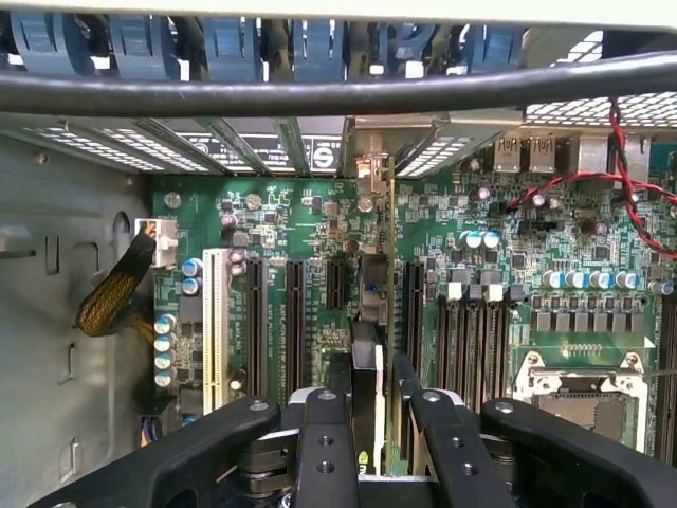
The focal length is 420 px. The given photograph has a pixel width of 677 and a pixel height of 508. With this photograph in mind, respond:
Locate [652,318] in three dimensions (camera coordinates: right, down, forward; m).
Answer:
(0.173, 0.032, 0.226)

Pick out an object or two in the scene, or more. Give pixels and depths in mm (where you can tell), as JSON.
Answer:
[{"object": "CPU socket", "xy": [582, 397], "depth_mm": 224}, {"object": "black cable", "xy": [339, 89]}, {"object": "green motherboard", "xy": [287, 222], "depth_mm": 219}, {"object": "gpu", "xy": [369, 350], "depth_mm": 143}]

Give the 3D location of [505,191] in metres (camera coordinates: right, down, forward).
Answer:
(0.089, -0.036, 0.219)

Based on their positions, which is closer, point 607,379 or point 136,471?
point 136,471

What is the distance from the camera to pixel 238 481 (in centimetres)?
9.6

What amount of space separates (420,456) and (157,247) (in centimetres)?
15.1

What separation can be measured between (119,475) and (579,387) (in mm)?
230

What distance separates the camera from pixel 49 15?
0.290 ft

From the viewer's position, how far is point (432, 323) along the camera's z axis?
0.729 ft

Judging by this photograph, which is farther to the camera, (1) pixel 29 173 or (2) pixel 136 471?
(1) pixel 29 173

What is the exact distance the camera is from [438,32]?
100 mm

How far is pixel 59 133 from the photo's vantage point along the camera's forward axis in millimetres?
120

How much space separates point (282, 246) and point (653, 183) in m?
0.202

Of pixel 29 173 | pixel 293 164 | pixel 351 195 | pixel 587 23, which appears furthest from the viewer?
pixel 351 195

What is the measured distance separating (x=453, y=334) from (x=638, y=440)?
0.121 m

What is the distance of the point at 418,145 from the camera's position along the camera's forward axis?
0.138m

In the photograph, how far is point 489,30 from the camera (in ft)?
0.299

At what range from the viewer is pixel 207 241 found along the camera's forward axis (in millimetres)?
218
